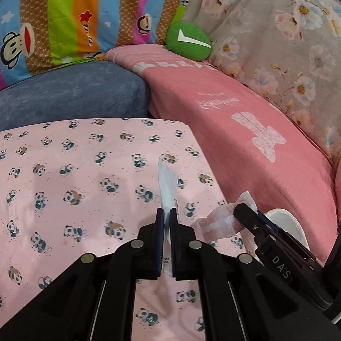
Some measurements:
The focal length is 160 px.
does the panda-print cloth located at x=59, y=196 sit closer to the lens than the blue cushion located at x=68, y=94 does Yes
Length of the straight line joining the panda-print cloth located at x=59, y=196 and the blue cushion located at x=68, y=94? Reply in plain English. Best guess: 0.421m.
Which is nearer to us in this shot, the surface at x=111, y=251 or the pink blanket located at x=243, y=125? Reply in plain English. I'd say the surface at x=111, y=251.
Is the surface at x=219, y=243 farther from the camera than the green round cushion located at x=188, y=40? No
